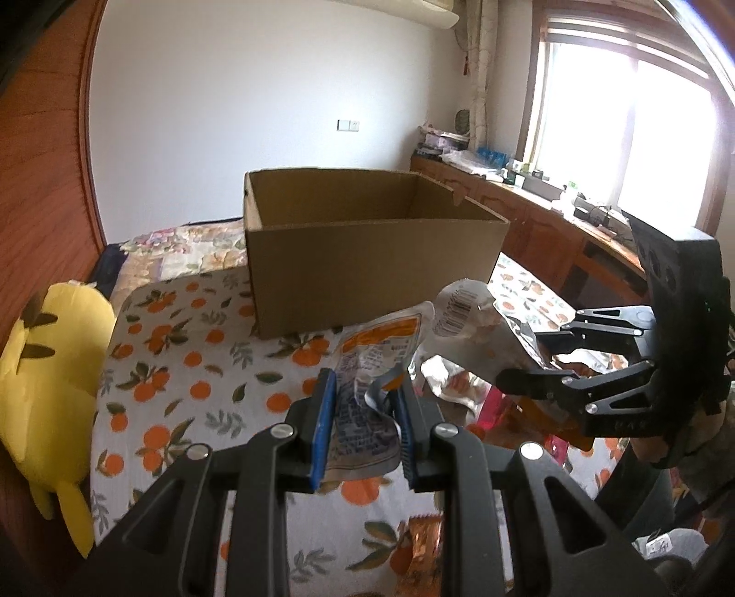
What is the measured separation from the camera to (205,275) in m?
0.352

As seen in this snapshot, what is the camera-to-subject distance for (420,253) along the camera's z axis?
281 millimetres

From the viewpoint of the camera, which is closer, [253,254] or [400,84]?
[253,254]

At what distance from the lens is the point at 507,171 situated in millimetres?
1588

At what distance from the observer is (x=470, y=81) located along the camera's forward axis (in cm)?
166.7

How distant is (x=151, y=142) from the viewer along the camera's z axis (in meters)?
1.189

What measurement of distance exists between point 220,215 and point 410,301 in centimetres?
190.3

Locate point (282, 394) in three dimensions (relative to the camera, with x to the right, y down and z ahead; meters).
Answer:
(-0.071, 0.077, 0.228)

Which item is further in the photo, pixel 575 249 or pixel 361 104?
pixel 361 104

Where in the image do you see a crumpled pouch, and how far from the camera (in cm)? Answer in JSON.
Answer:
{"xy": [368, 368], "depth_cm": 11.4}

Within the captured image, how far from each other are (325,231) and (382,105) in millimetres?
2098

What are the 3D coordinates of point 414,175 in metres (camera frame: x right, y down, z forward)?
(0.090, -0.233, 0.465)

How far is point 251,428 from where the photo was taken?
0.645 ft

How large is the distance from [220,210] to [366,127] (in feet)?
4.027

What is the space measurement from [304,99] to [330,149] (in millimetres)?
437

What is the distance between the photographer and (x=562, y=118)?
4.212 feet

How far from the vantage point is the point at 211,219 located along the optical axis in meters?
1.734

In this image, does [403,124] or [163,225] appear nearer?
[163,225]
